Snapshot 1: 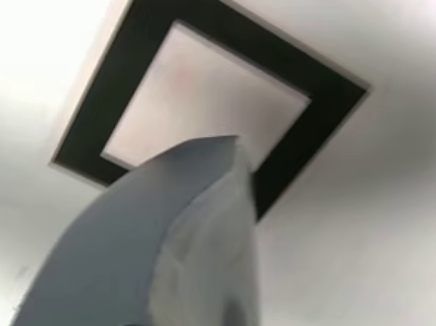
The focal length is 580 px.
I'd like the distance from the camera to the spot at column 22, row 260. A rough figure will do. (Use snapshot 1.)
Approximately 301 millimetres
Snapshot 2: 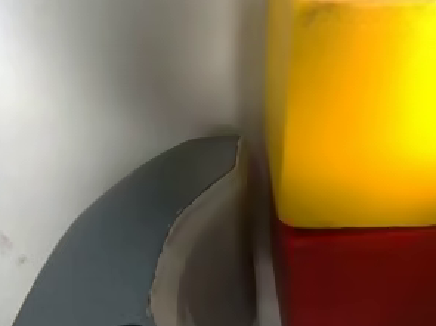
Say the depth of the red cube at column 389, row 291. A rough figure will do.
Approximately 105 millimetres
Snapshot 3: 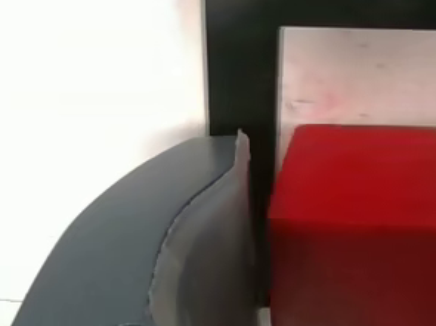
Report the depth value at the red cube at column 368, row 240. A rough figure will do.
Approximately 108 millimetres
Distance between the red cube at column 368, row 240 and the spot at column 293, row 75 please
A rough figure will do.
Approximately 49 millimetres
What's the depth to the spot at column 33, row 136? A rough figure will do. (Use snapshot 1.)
Approximately 255 millimetres
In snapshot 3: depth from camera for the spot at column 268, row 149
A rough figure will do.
Approximately 150 millimetres
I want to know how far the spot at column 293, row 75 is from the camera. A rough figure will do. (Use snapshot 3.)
Approximately 139 millimetres
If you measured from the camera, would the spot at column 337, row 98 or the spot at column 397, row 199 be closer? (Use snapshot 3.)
The spot at column 397, row 199
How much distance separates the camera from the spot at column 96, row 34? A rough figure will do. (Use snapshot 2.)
Approximately 125 millimetres
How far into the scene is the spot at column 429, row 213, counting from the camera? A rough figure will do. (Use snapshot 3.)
Approximately 108 millimetres
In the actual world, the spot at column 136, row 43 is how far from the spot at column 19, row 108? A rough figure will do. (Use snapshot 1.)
Approximately 61 millimetres
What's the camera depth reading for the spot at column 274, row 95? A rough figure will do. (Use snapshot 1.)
Approximately 234 millimetres
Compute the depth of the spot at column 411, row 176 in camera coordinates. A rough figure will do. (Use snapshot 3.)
Approximately 119 millimetres
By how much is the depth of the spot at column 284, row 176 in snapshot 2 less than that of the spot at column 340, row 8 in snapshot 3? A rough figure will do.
33 millimetres
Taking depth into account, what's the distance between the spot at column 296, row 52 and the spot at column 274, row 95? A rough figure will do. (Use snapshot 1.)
Approximately 20 millimetres
